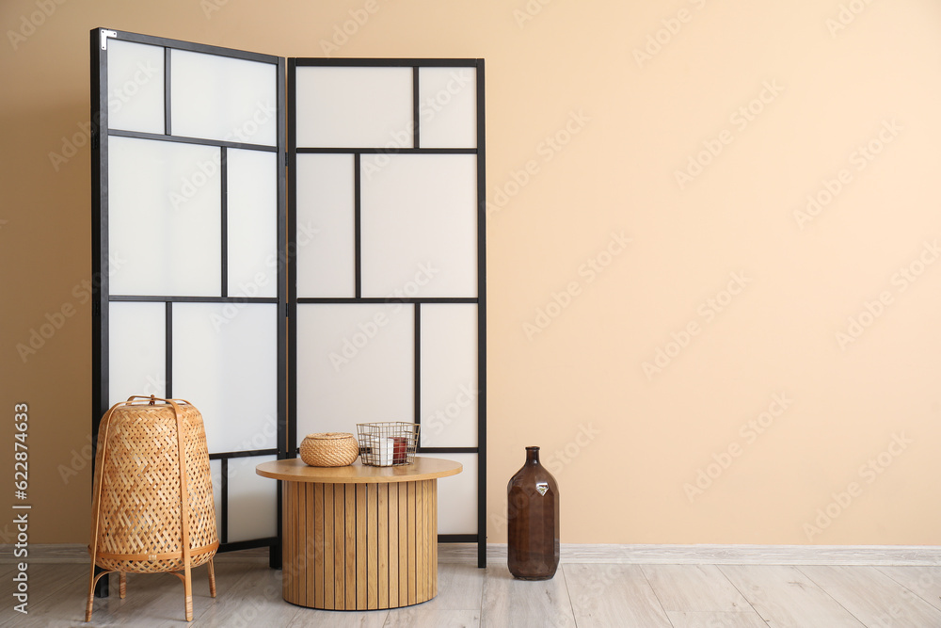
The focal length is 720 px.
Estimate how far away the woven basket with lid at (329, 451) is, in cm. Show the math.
Edge pixels: (299, 449), (358, 449)
True size: about 22.2 cm
Size in the image = 358 - 299 = 59 px
Distance from the camera = focal length * true size / size in the image = 720 * 22.2 / 59 = 270.9 cm
